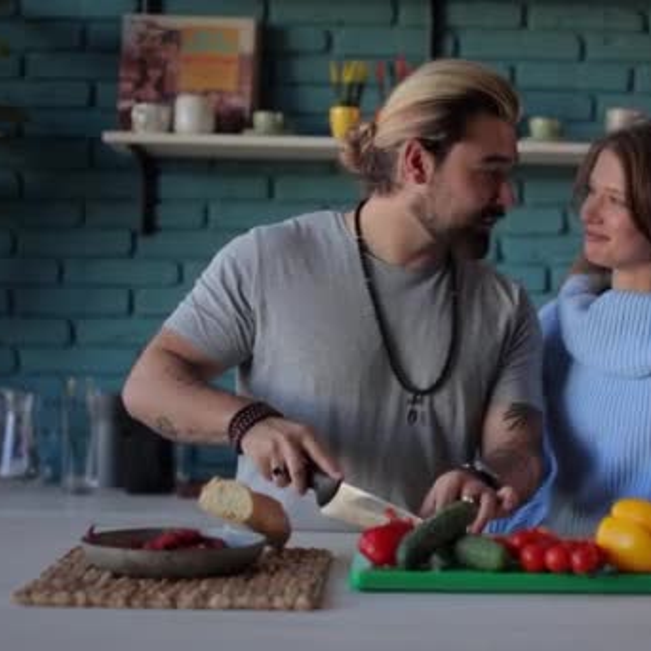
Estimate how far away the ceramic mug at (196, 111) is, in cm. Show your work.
Edge pixels: (173, 113), (214, 113)
Actual size ≈ 9.9 cm
Apparent size = 214 - 173 = 41 px
Focal length ≈ 1400 px
Distance from the camera = focal length × actual size / apparent size = 1400 × 9.9 / 41 = 338.0 cm
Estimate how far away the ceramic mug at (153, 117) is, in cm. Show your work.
Edge pixels: (130, 117), (171, 117)
Actual size ≈ 9.9 cm
Apparent size = 171 - 130 = 41 px
Distance from the camera = focal length × actual size / apparent size = 1400 × 9.9 / 41 = 338.0 cm
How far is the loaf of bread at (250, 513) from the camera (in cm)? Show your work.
Edge pixels: (202, 486), (291, 532)
Actual size ≈ 12.5 cm
Apparent size = √((291 - 202)² + (532 - 486)²) = 100 px
Distance from the camera = focal length × actual size / apparent size = 1400 × 12.5 / 100 = 175.0 cm
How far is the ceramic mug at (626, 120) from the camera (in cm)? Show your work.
Edge pixels: (604, 120), (644, 117)
Actual size ≈ 9.7 cm
Apparent size = √((644 - 604)² + (120 - 117)²) = 40 px
Distance from the camera = focal length × actual size / apparent size = 1400 × 9.7 / 40 = 339.5 cm
